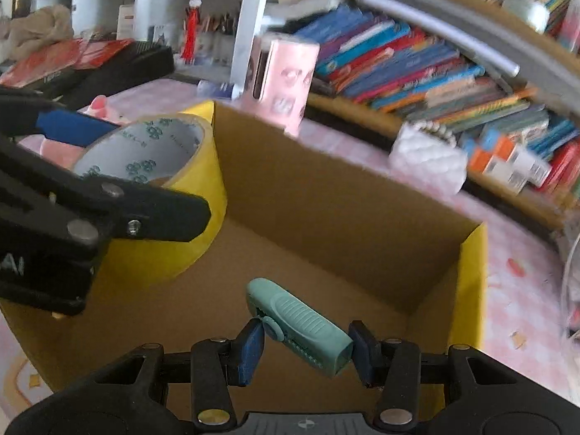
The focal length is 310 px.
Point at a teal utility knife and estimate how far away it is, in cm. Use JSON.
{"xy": [291, 323], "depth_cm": 13.1}
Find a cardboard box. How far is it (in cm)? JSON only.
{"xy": [362, 246], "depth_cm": 25.1}
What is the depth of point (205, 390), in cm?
6.7
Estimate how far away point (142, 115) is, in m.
0.434
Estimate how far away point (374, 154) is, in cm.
49.5
